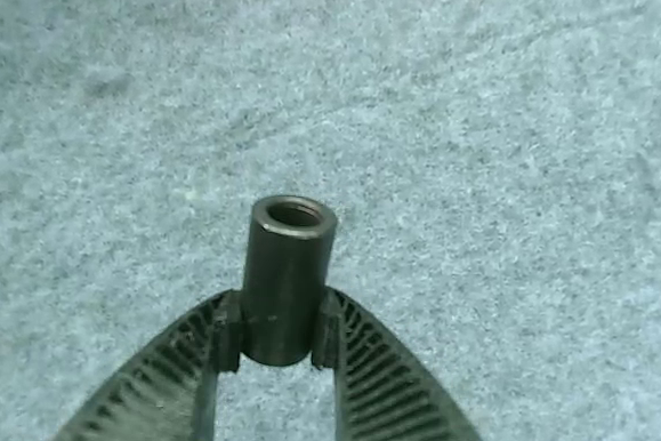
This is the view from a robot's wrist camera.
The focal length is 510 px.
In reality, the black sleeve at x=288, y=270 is 0.02 meters wide.
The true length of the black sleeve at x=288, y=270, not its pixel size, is 0.04 meters.
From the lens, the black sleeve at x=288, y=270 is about 0.11 meters away.
